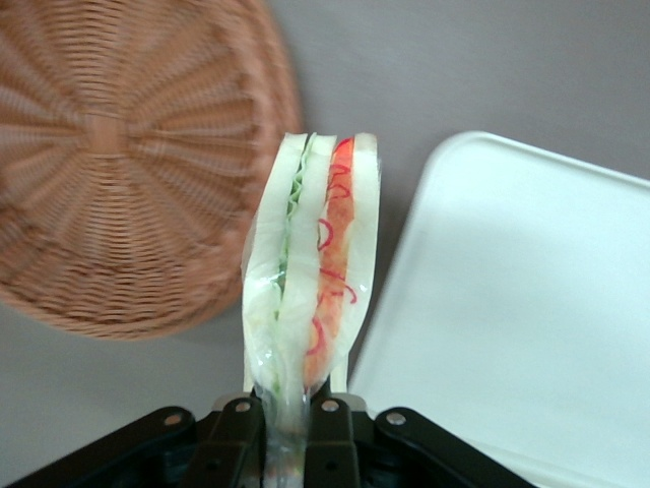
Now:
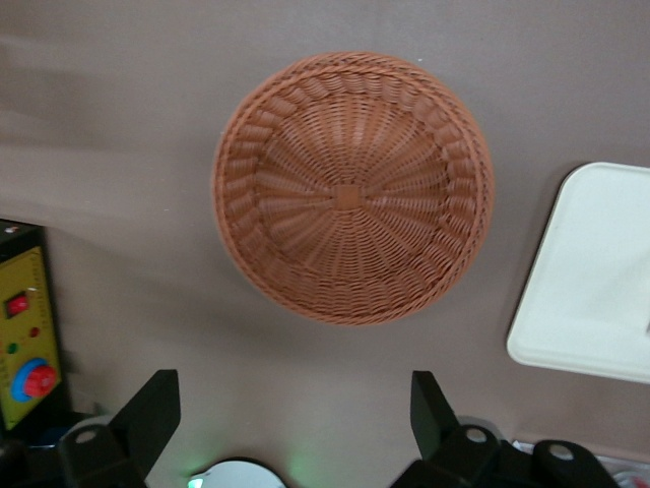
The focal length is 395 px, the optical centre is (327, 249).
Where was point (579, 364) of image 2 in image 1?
hidden
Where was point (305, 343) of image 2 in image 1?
[60, 358]
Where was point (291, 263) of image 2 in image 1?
[26, 229]
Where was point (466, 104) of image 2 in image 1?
[294, 15]
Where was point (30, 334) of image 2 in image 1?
out of view
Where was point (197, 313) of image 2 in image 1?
out of view
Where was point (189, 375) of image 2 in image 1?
out of view
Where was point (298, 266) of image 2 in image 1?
[36, 236]
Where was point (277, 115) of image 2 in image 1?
out of view
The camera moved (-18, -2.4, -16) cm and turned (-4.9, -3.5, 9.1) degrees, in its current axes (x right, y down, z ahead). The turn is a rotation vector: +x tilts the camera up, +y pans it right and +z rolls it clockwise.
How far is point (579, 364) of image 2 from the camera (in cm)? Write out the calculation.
Same point in image 1: hidden, so can't triangulate
Depth by eye ≈ 51.7 cm
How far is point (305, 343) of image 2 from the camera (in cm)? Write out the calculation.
Same point in image 1: (60, 358)
Lens distortion: small
With the camera's turn undone = (60, 358) rotated by (4.9, 3.5, -9.1) degrees = (116, 356)
Shift in x = 116 − 305 = -189 px
Pixels from centre = 116 − 327 = -211 px
Depth = (focal length × move right − pixels from centre × move ahead) / shift = (395 × (-18) − (-211) × (-16)) / (-189) = (-7110 − 3376) / (-189) = -10486 / (-189) = 55.5 cm
